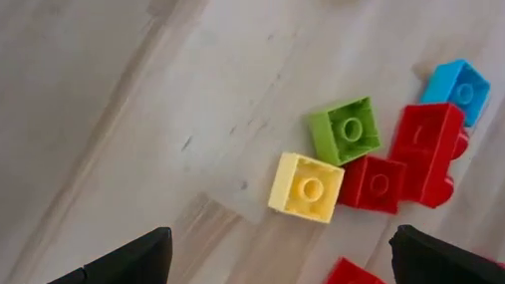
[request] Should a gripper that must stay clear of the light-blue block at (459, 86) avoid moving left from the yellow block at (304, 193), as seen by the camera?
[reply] no
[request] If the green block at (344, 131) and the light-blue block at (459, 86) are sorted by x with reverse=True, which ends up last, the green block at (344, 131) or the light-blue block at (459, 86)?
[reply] the green block
